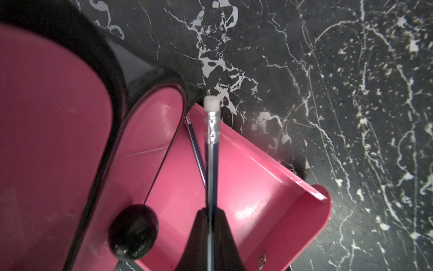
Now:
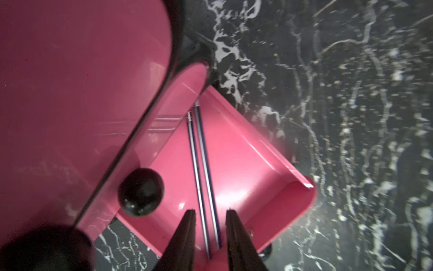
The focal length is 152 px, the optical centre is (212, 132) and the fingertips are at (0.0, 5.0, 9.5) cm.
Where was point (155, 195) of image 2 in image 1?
[149, 233]
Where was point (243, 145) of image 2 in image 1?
[243, 159]
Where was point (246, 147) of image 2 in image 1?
[246, 160]
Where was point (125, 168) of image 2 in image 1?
[112, 208]
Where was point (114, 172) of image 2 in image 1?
[93, 218]
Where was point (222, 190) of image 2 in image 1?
[228, 209]
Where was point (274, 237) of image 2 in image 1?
[292, 261]
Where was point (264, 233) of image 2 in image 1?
[279, 257]
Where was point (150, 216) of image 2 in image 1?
[159, 247]
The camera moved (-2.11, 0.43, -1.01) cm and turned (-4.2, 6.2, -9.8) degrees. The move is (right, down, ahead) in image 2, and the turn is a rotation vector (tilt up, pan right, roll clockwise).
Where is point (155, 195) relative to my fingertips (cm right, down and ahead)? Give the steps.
In image 1: (149, 233)
Lens distortion: small
Corrected for the turn = (149, 233) rotated by (4.2, -6.2, 9.8) degrees = (116, 209)
Disparity in x = 116 - 155 = -39 px
Pixels from centre = 116 - 212 = -96 px
Depth = (focal length · move right - pixels from centre · move ahead) / disparity = (152 · (-2.11) - (-96) · (-1.01)) / (-39) = (-320.72 - 96.96) / (-39) = -417.68 / (-39) = 10.7 cm
Right of the camera ≈ -4.0 cm
Down from the camera ≈ 4.2 cm
Offset = (right, down, depth) - fingertips = (-4.0, 4.2, 10.7) - (0.0, 5.0, 9.5) = (-4.0, -0.8, 1.2) cm
Between the fingers? maybe
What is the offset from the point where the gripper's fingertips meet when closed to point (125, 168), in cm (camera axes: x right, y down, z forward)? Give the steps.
In image 1: (112, 208)
Lens distortion: small
Corrected for the turn = (112, 208) rotated by (4.2, -6.2, 9.8) degrees = (79, 180)
Disparity in x = 79 - 125 = -46 px
Pixels from centre = 79 - 212 = -133 px
Depth = (focal length · move right - pixels from centre · move ahead) / disparity = (152 · (-2.11) - (-133) · (-1.01)) / (-46) = (-320.72 - 134.33) / (-46) = -455.05 / (-46) = 9.9 cm
Right of the camera ≈ -5.6 cm
Down from the camera ≈ 2.2 cm
Offset = (right, down, depth) - fingertips = (-5.6, 2.2, 9.9) - (0.0, 5.0, 9.5) = (-5.6, -2.8, 0.4) cm
Between the fingers? no
